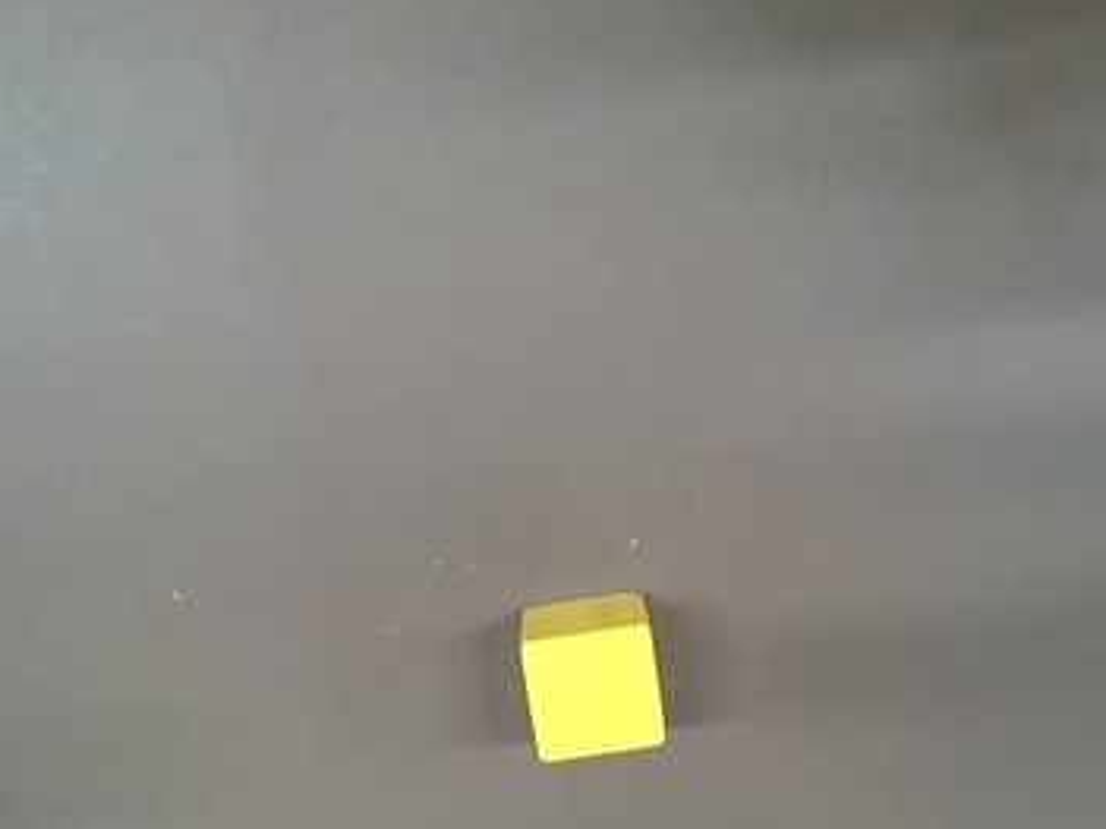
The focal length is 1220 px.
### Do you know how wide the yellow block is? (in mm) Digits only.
47

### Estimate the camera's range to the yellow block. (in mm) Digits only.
455

